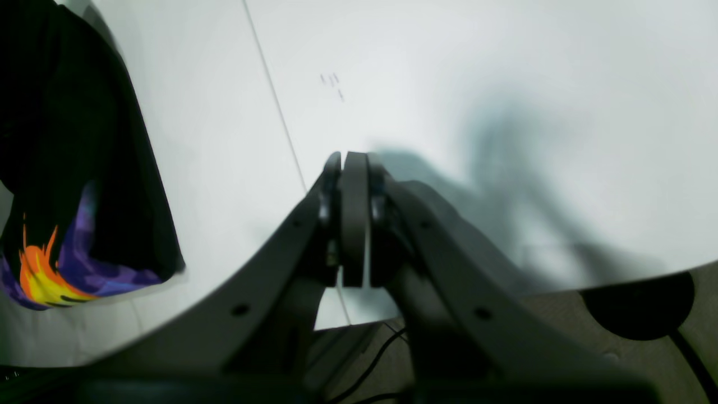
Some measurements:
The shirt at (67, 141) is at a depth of 23.8 cm.
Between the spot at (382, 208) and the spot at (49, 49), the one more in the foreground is the spot at (382, 208).
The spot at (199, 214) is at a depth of 21.7 cm.
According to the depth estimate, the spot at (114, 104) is 23.4 cm from the camera.
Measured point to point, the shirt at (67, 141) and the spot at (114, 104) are 5.0 cm apart.
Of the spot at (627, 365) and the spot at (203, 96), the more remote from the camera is the spot at (627, 365).
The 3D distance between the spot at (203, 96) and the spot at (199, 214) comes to 8.0 cm.
